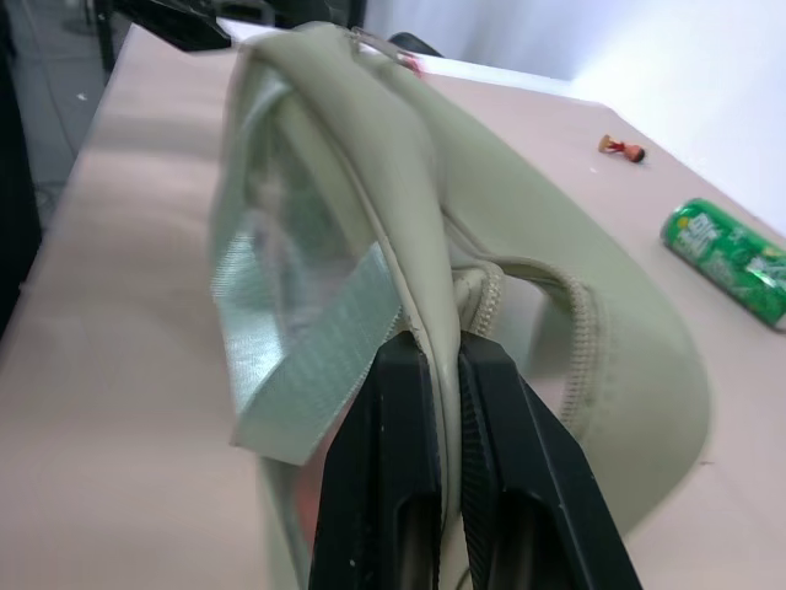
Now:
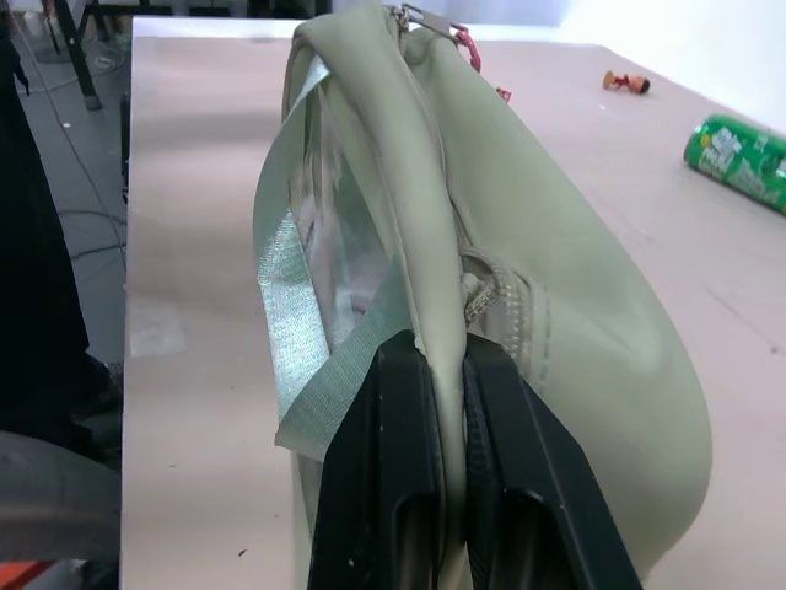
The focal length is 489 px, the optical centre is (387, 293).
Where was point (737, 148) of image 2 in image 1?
[712, 236]
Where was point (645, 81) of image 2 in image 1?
[640, 151]
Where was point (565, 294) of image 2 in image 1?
hidden
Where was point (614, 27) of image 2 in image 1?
[623, 92]
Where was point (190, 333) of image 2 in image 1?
[85, 348]
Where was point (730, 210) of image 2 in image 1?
[696, 298]
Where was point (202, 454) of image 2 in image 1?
[49, 488]
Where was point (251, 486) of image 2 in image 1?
[91, 534]
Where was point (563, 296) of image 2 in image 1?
hidden
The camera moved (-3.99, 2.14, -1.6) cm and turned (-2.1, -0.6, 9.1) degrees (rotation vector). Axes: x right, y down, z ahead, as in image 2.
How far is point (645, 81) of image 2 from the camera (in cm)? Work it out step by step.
In image 1: (640, 151)
Lens distortion: small
Without the rotation = (640, 151) rotated by (2.1, 0.6, -9.1) degrees = (622, 91)
Disparity in x = 622 - 645 = -23 px
Pixels from centre = 622 - 387 = 235 px
Depth = (focal length * move right - pixels from centre * move ahead) / disparity = (489 * (-3.99) - 235 * (-1.6)) / (-23) = (-1951.11 - (-376)) / (-23) = -1575.11 / (-23) = 68.5 cm
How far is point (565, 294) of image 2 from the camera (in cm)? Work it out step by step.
In image 1: hidden, so can't triangulate
Depth by eye ~ 10.7 cm
